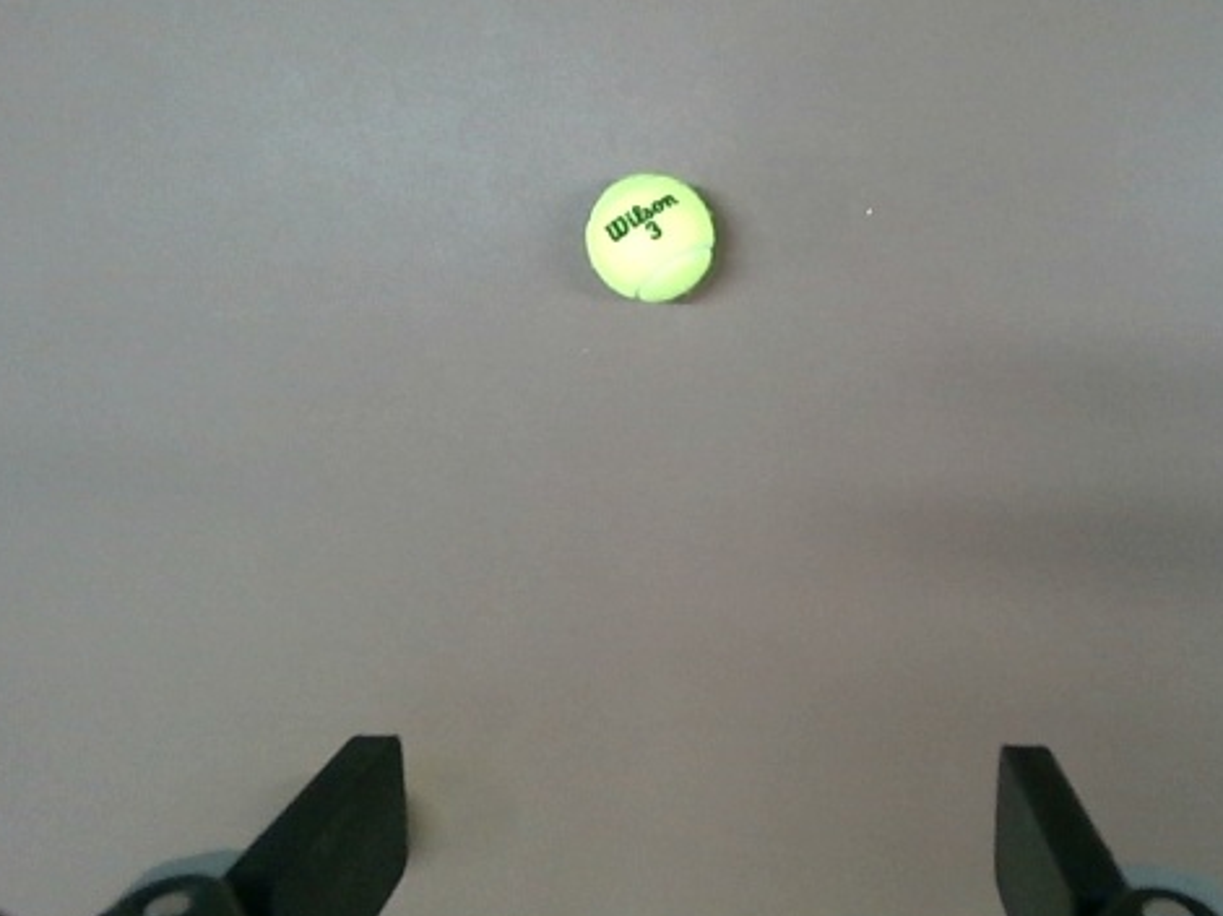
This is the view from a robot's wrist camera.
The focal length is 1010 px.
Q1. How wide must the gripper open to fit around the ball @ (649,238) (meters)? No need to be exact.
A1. 0.07

